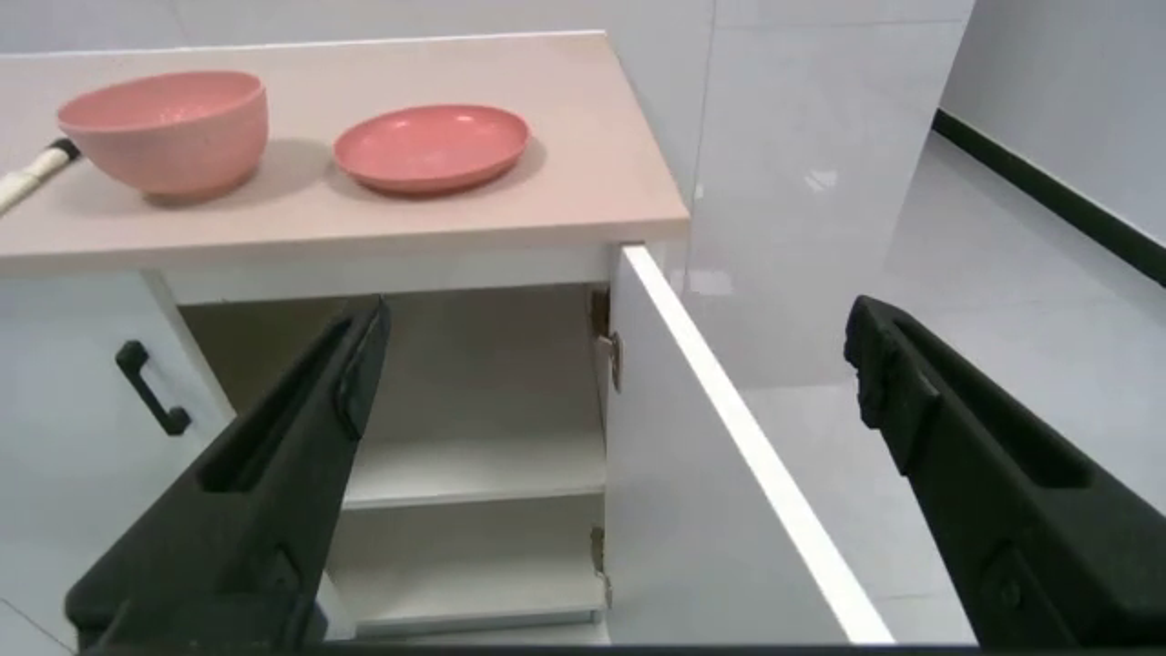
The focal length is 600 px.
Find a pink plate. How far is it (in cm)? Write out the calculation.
Location: (430, 148)
Opposite edges: (334, 149), (523, 149)
Apparent span = 523 − 334 = 189 px
Physical span ≈ 16.0 cm
Distance = focal length × physical span / apparent span = 600 × 16.0 / 189 = 50.8 cm
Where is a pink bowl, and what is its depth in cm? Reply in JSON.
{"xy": [168, 130], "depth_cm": 40.8}
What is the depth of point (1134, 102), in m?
1.470
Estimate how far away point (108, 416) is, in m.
0.526
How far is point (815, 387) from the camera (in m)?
1.301
